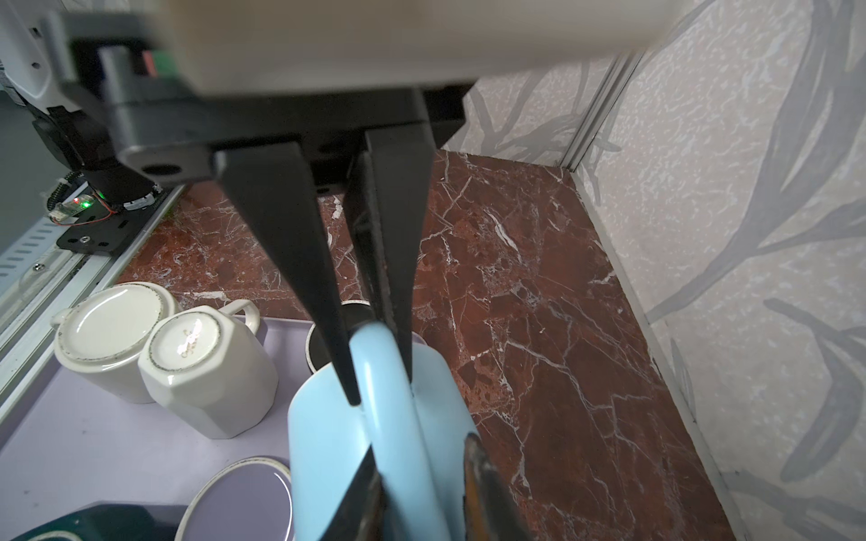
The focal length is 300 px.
In the tool frame, what is the left/right and up/down move toward the light blue mug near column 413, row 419? -> left 0.1 inches, then up 0.9 inches
